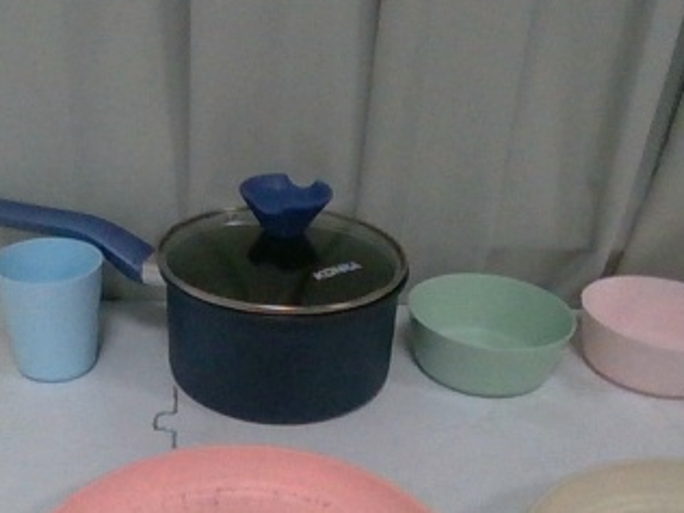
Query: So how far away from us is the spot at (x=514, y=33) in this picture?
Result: 61.6 centimetres.
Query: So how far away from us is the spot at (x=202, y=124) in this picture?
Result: 61.7 centimetres.
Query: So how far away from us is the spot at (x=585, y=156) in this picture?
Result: 68.6 centimetres.
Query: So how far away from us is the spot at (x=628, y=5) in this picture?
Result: 63.1 centimetres.
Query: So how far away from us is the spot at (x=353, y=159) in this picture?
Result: 65.5 centimetres.
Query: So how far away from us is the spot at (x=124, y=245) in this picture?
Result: 61.2 centimetres.
